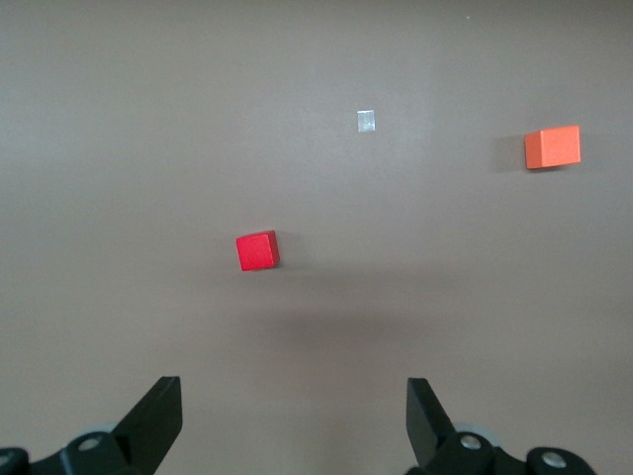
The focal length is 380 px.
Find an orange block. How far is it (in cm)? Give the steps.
Location: (550, 147)
Opposite edges: (550, 128), (555, 165)
Span in pixels = sqrt((555 - 550)**2 + (165 - 128)**2) = 37 px
Real span ~ 4.9 cm
Distance from the camera = focal length * real span / span in pixels = 380 * 4.9 / 37 = 50.3 cm
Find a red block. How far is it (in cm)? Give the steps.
Location: (258, 251)
Opposite edges: (238, 255), (277, 247)
Span in pixels = sqrt((277 - 238)**2 + (255 - 247)**2) = 40 px
Real span ~ 5.7 cm
Distance from the camera = focal length * real span / span in pixels = 380 * 5.7 / 40 = 54.1 cm
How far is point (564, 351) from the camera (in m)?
0.586
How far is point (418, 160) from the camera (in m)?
0.565
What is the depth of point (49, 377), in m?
0.658
